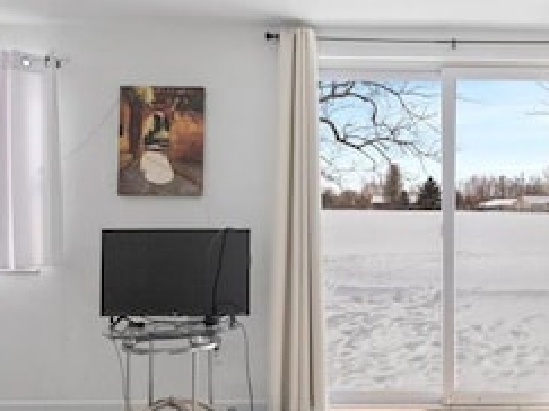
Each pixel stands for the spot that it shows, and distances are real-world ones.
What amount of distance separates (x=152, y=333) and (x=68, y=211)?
1.10m

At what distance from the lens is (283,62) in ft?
13.9

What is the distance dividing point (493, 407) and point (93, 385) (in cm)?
234

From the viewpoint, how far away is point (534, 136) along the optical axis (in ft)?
13.8

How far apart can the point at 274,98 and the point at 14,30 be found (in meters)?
1.55

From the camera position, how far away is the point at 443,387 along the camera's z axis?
4286 millimetres

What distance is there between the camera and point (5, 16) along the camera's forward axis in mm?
4559

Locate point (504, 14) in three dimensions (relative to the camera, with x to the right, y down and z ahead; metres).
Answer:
(1.24, -1.04, 3.79)

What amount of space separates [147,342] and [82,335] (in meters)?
0.72

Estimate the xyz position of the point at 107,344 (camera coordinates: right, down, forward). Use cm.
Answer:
(-92, 81, 456)

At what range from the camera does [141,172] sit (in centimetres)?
452

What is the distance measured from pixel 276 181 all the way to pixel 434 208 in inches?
37.4

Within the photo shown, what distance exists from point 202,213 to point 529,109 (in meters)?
2.05

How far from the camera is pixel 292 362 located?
4.21 m

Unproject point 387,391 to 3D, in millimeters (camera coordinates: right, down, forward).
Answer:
(684, 1126, 4361)

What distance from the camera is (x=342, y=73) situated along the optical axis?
4.46 meters

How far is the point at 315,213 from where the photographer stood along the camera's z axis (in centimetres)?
421

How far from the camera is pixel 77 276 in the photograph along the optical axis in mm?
4615
